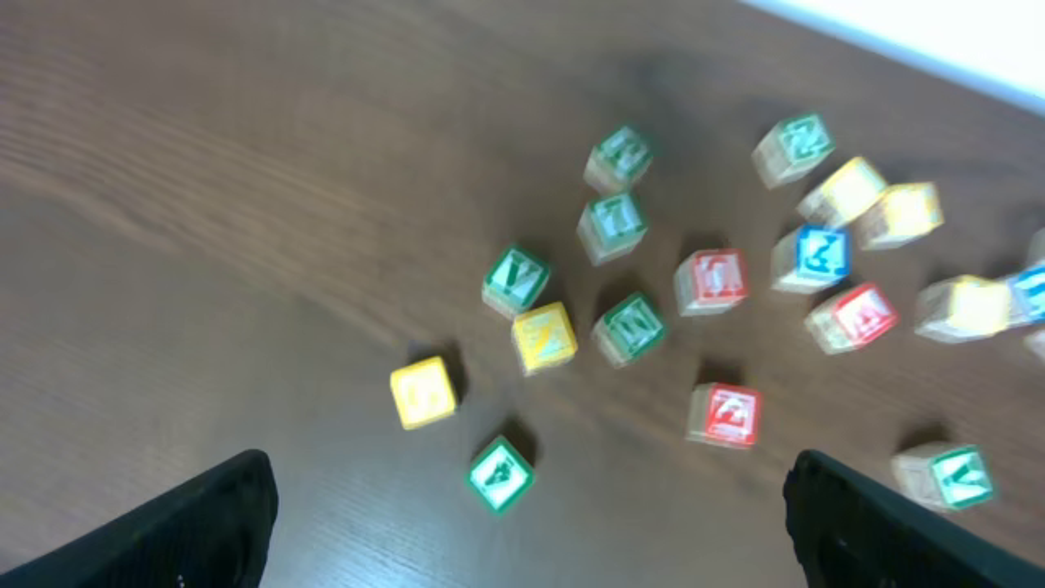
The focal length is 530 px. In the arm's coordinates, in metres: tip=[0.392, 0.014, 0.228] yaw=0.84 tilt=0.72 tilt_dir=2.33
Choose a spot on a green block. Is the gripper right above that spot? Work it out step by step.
Green block: at (502, 472)
Where the gripper would land: (495, 450)
Offset right in the image ≈ 0.004 m
Offset up in the image ≈ -0.012 m
Image right, in the arm's axes = (cos(yaw), sin(yaw)) = (cos(0.84), sin(0.84)) = (0.667, 0.745)
Image up, in the arm's axes = (-sin(yaw), cos(yaw)) = (-0.745, 0.667)
Move = offset right * image right + offset up * image up = 0.004 * (0.667, 0.745) + (-0.012) * (-0.745, 0.667) = (0.012, -0.005) m
New position = tip + move = (0.392, 0.014) + (0.012, -0.005) = (0.404, 0.009) m
Distance to move = sqrt(0.012^2 + (-0.005)^2) = 0.013 m
Lined up (within 0.02 m)? 0.013 < 0.02, so yes
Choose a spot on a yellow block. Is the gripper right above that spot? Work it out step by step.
Yellow block: at (542, 332)
Where the gripper would land: (495, 450)
Offset right in the image ≈ 0.026 m
Offset up in the image ≈ 0.066 m
Image right, in the arm's axes = (cos(yaw), sin(yaw)) = (cos(0.84), sin(0.84)) = (0.667, 0.745)
Image up, in the arm's axes = (-sin(yaw), cos(yaw)) = (-0.745, 0.667)
Move = offset right * image right + offset up * image up = 0.026 * (0.667, 0.745) + 0.066 * (-0.745, 0.667) = (-0.032, 0.063) m
New position = tip + move = (0.392, 0.014) + (-0.032, 0.063) = (0.360, 0.077) m
Distance to move = sqrt((-0.032)^2 + 0.063^2) = 0.071 m
Lined up (within 0.02 m)? 0.071 >= 0.02, so no
